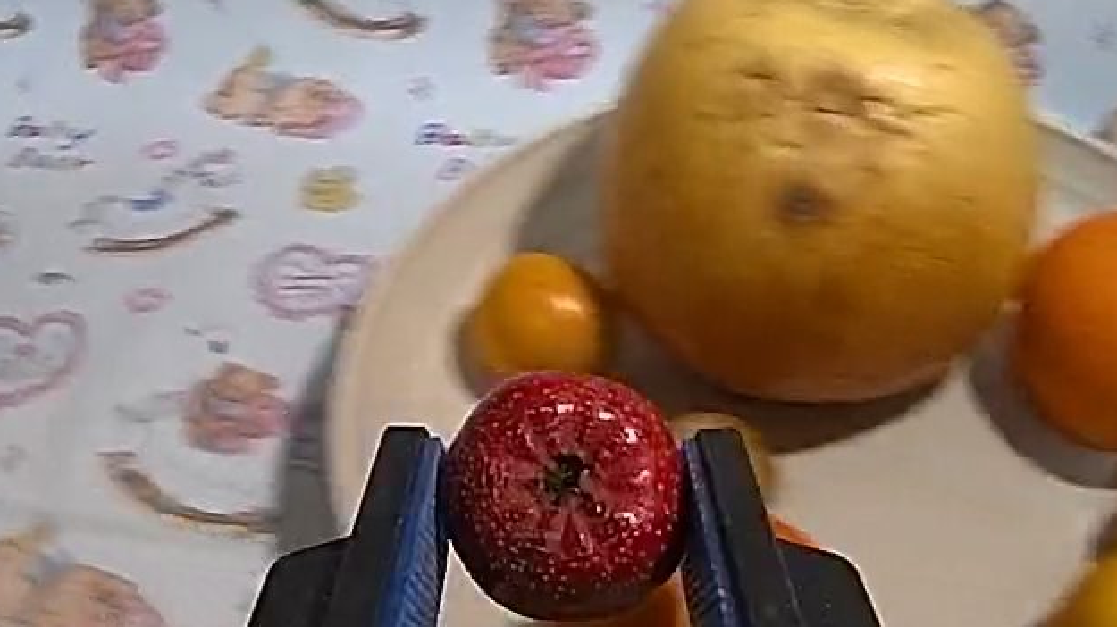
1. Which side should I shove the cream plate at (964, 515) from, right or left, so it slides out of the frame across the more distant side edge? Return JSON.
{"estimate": "right"}
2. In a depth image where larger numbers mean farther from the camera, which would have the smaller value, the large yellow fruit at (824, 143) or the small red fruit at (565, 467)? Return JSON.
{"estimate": "the small red fruit"}
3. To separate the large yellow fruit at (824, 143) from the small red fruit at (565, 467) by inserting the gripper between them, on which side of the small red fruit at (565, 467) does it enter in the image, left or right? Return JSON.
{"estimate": "right"}
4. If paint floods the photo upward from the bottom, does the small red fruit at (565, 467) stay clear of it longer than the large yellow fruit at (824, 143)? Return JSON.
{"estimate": "no"}
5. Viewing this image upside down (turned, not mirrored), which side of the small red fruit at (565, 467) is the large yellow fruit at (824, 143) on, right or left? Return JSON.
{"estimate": "left"}
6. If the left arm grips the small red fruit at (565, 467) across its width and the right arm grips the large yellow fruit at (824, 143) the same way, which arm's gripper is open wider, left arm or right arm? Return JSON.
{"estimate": "right arm"}
